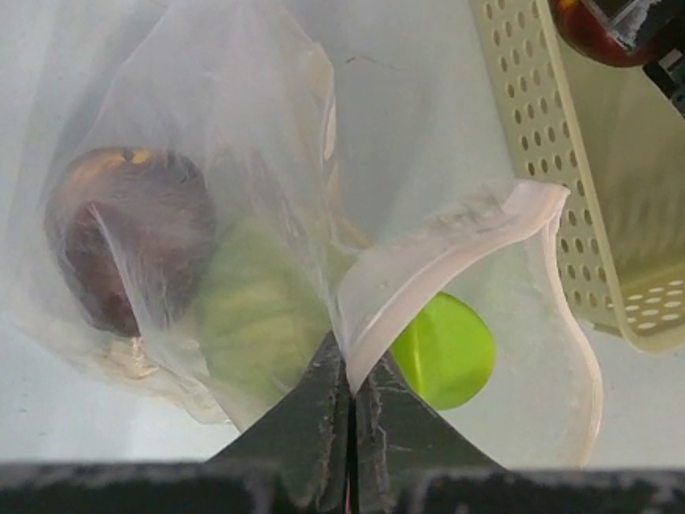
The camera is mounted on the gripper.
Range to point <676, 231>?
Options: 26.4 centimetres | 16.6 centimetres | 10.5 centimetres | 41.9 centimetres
41.9 centimetres
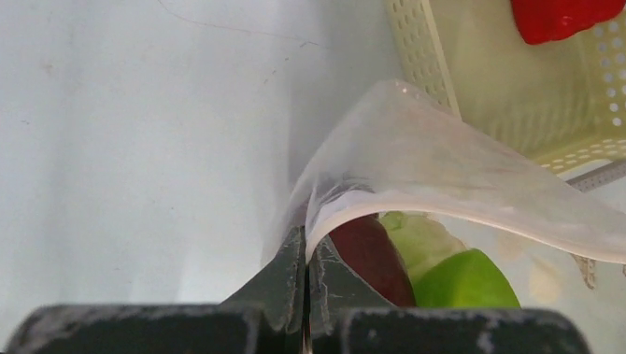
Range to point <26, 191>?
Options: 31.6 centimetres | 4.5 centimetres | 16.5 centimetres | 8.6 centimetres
31.6 centimetres
